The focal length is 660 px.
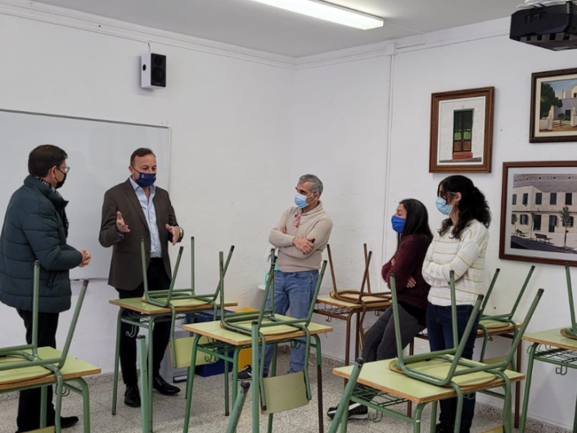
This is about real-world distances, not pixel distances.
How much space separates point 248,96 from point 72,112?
1.55m

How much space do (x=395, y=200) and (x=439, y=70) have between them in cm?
98

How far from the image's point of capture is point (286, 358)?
5.63 metres

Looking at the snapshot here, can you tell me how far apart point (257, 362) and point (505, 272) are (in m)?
2.39

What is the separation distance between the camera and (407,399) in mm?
2263

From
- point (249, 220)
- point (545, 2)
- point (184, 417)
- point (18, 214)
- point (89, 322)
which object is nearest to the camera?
point (545, 2)

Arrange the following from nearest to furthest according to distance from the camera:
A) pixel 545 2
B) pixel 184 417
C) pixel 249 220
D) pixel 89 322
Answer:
pixel 545 2, pixel 184 417, pixel 89 322, pixel 249 220

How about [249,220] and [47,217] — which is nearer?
[47,217]

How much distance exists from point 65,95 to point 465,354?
3003mm

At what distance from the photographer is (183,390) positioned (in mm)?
4524

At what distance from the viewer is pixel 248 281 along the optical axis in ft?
18.2

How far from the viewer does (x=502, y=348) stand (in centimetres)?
426

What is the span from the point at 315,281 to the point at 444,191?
1.35m

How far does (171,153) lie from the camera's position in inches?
197

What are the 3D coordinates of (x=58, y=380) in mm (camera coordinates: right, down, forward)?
(-812, 578, 2329)

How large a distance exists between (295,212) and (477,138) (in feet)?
4.44

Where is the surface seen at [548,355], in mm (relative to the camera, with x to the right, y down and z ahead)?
(1437, 769, 3691)

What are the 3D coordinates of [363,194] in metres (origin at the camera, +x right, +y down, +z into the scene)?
(0.59, -0.17, 5.18)

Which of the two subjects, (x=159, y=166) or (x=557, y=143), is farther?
(x=159, y=166)

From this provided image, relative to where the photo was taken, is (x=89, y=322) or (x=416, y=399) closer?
(x=416, y=399)

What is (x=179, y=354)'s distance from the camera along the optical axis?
146 inches

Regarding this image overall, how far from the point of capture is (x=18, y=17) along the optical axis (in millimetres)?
4184

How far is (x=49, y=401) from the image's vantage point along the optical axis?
3174 millimetres
